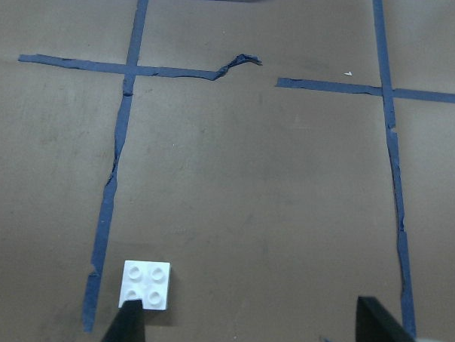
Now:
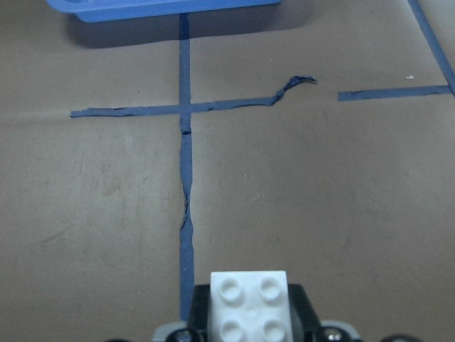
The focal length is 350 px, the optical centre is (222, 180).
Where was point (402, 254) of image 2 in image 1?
[293, 236]
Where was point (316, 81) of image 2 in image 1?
[260, 63]
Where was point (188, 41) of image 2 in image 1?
out of view
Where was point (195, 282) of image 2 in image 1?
[109, 234]
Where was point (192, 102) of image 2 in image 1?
[139, 64]
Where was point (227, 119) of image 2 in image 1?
[169, 87]
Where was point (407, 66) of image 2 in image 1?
[349, 61]
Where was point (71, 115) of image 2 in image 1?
[19, 59]
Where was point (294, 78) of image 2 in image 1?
[240, 56]
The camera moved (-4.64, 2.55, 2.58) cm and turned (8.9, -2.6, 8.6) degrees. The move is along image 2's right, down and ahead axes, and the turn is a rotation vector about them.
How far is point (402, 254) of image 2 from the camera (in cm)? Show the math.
In image 1: (293, 236)
Lens distortion: small
Corrected for the turn = (293, 236) rotated by (-8.9, 2.6, -8.6) degrees = (325, 281)
Parallax in x = 325 - 402 = -77 px
Pixels from centre = 325 - 222 = 103 px
Depth = (focal length * move right - pixels from centre * move ahead) / parallax = (350 * (-4.64) - 103 * 2.58) / (-77) = (-1624 - 265.74) / (-77) = -1889.74 / (-77) = 24.5 cm
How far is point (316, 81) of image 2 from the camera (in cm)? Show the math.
In image 1: (260, 63)
Lens distortion: small
Corrected for the turn = (260, 63) rotated by (-8.9, 2.6, -8.6) degrees = (261, 115)
Parallax in x = 261 - 316 = -55 px
Pixels from centre = 261 - 222 = 39 px
Depth = (focal length * move right - pixels from centre * move ahead) / parallax = (350 * (-4.64) - 39 * 2.58) / (-55) = (-1624 - 100.62) / (-55) = -1724.62 / (-55) = 31.4 cm
